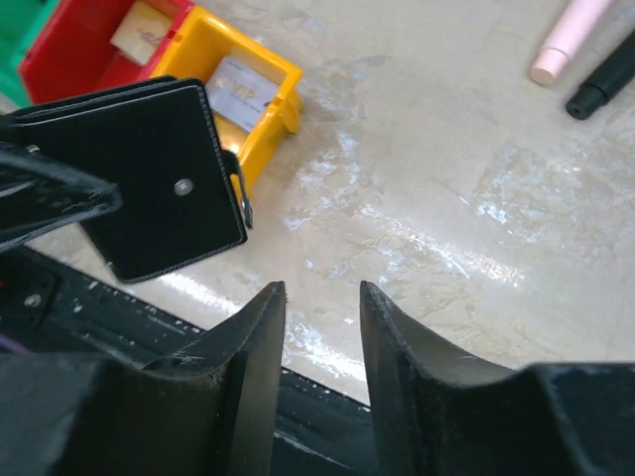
Which half of the photo should I crop off to remove the card holder at pixel x=144, y=136, right or left? -> Left
If the robot turns its camera a little to the left, does the red bin at pixel x=71, y=59 move toward the middle of the view? -> Yes
